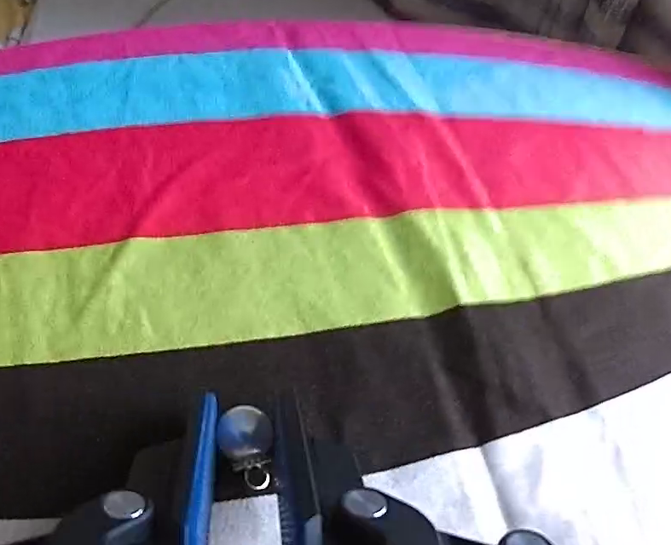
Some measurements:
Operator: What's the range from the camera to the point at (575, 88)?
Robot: About 0.306 meters
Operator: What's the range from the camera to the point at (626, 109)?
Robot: About 0.308 meters
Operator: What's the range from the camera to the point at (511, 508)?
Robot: About 0.124 meters
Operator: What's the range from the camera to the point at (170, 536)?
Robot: About 0.069 meters
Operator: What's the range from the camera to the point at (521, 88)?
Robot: About 0.284 meters
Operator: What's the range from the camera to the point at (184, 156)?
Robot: About 0.190 meters
